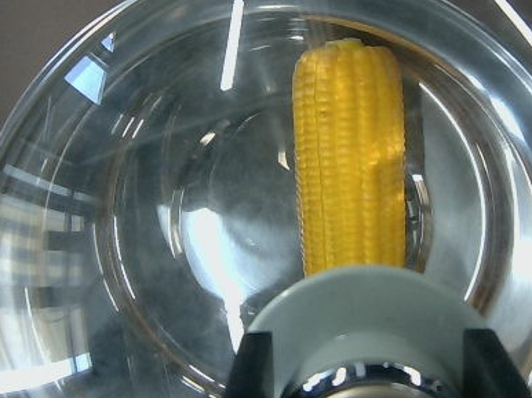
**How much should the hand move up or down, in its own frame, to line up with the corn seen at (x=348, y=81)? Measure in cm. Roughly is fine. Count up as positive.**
7

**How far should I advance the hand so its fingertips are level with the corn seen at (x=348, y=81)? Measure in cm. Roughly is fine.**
11

